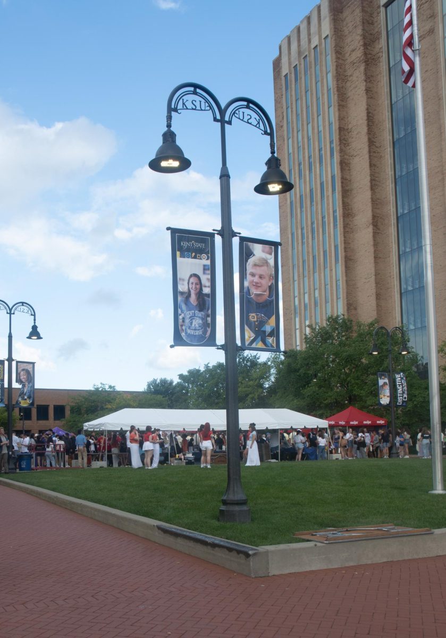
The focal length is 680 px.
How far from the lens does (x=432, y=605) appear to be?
622 centimetres

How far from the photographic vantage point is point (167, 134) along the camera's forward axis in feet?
35.1

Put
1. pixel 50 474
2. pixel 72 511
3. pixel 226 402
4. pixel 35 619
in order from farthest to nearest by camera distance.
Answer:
pixel 50 474 > pixel 72 511 > pixel 226 402 > pixel 35 619

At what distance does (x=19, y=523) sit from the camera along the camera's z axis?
1197cm

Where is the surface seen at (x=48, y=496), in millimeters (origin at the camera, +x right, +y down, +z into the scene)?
(-3997, 4064, 15531)

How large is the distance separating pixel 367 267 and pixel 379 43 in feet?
73.5

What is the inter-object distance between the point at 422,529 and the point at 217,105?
7.15 m

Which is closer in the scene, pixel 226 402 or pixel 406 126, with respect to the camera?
pixel 226 402

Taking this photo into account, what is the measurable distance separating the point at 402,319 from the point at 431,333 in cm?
4850

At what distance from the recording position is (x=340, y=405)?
52125 mm

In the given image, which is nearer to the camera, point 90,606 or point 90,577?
point 90,606

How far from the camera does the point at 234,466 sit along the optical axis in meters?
10.2

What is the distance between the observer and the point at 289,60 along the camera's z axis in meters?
75.8

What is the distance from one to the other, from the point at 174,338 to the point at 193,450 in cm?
2441

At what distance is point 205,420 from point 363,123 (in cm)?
4288

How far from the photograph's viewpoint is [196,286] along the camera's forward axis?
10617 mm

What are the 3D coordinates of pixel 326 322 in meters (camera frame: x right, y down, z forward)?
(8.90, 0.30, 58.19)

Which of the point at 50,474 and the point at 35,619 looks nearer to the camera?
the point at 35,619

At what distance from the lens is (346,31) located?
6862 cm

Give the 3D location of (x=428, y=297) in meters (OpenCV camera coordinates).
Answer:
(4.43, -0.45, 14.62)

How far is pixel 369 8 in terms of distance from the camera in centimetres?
6694

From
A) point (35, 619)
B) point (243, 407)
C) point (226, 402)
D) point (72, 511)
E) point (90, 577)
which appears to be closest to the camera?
point (35, 619)

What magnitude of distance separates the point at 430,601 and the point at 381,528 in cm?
263
